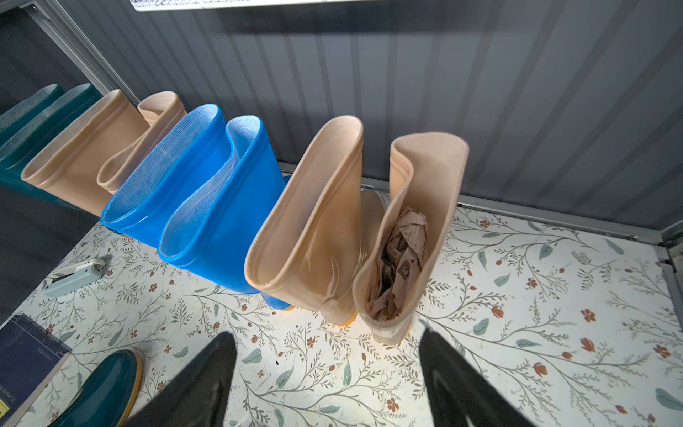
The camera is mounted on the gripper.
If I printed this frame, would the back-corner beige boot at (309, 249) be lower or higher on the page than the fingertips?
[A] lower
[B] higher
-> [B]
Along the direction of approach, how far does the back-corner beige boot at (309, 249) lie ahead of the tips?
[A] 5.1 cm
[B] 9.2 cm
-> [B]
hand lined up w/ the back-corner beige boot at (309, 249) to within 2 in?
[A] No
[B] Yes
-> [B]
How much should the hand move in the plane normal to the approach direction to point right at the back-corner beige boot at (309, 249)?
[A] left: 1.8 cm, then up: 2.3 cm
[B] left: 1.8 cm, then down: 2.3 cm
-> [B]
